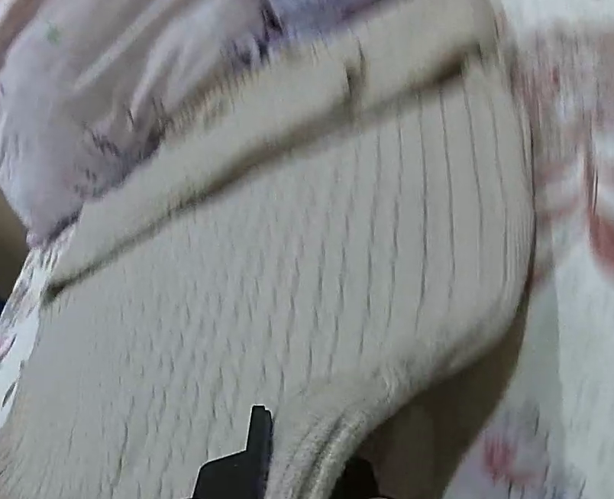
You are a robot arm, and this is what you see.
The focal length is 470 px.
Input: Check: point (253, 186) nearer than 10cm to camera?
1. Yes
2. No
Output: 2
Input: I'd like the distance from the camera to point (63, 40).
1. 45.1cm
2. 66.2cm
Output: 1
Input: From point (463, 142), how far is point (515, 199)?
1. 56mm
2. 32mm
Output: 1
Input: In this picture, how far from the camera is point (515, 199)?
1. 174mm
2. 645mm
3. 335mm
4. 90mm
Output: 1
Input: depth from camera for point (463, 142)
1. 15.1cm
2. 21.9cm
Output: 2
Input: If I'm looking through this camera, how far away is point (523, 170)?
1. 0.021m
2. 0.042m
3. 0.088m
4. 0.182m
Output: 4
